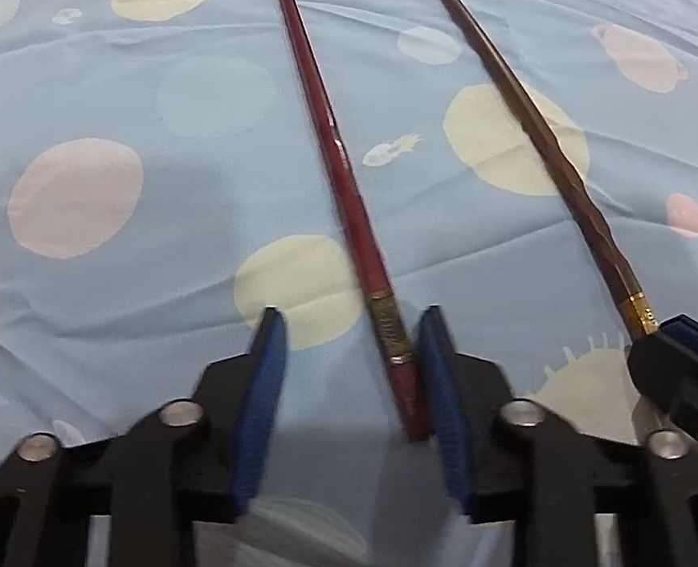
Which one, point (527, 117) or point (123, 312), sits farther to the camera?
point (527, 117)

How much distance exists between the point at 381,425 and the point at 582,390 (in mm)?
58

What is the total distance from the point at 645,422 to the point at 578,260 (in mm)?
56

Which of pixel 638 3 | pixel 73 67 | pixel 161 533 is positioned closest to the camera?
pixel 161 533

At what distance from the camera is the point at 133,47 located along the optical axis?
6.51 inches

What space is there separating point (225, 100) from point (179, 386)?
0.097 metres

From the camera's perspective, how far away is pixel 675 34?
0.636 ft

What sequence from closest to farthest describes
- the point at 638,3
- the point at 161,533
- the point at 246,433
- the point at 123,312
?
the point at 161,533 → the point at 246,433 → the point at 123,312 → the point at 638,3

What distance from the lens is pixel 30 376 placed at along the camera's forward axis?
0.388ft

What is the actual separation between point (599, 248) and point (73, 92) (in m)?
0.195

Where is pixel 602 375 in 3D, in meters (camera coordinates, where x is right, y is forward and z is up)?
(0.073, 0.130, -0.030)

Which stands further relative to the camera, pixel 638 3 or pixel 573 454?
pixel 638 3

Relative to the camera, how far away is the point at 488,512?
0.241ft

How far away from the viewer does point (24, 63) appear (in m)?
0.160

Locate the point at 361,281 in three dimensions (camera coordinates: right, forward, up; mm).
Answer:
(4, 137, 1)

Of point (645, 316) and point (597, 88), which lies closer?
point (645, 316)

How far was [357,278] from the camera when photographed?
0.451 feet

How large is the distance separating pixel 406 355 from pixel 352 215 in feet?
0.143

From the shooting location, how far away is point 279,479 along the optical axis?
0.382 ft

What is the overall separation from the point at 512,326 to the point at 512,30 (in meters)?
0.129

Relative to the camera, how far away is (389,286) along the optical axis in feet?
0.446

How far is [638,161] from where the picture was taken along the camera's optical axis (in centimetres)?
16.0

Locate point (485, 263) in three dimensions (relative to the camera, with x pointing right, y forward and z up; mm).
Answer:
(40, 141, 5)
